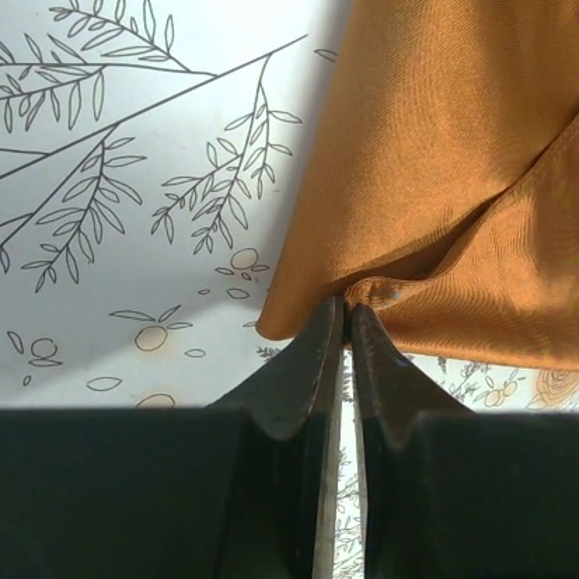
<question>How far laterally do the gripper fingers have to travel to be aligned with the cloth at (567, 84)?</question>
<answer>right by 74 millimetres</answer>
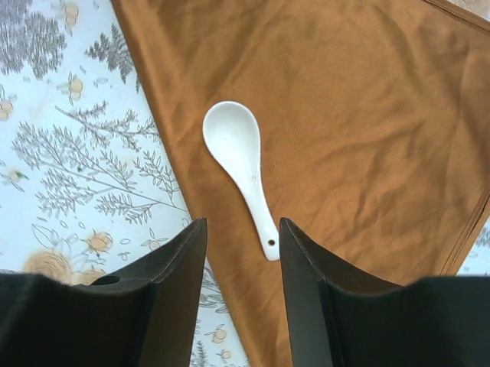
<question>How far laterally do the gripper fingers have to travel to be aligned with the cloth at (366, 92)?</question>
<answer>right by 103 millimetres</answer>
